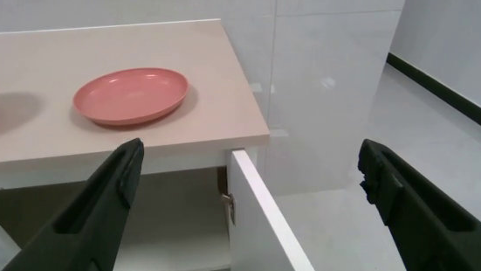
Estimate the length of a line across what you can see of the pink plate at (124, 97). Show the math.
True size: about 16.6 cm
Edge pixels: (74, 105), (187, 88)
Size in pixels = sqrt((187 - 74)^2 + (105 - 88)^2) = 114 px
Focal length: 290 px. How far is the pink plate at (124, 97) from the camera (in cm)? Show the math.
Depth = focal length * true size / size in pixels = 290 * 16.6 / 114 = 42.2 cm
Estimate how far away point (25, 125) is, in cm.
39.8
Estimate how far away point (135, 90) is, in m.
0.467
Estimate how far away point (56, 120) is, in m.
0.406
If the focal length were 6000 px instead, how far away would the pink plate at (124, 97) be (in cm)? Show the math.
Depth = focal length * true size / size in pixels = 6000 * 16.6 / 114 = 873.7 cm
